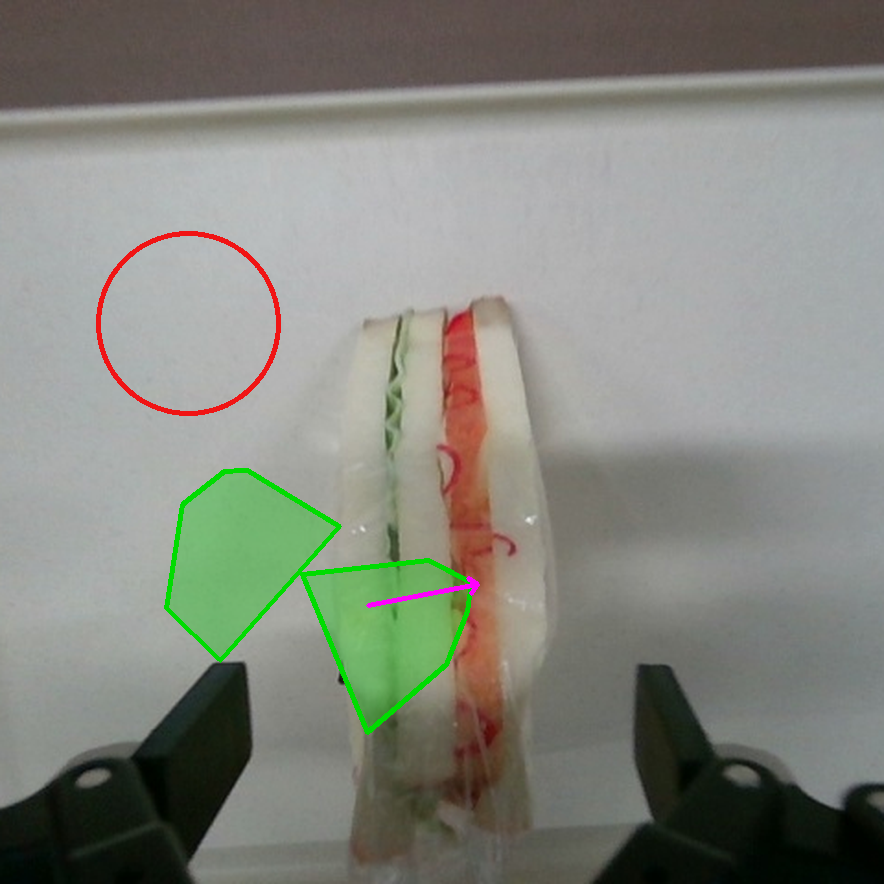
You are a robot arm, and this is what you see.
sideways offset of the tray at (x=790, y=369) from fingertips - right by 10.6 cm
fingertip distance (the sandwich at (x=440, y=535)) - 3.3 cm
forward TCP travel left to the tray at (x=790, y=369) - 7.8 cm
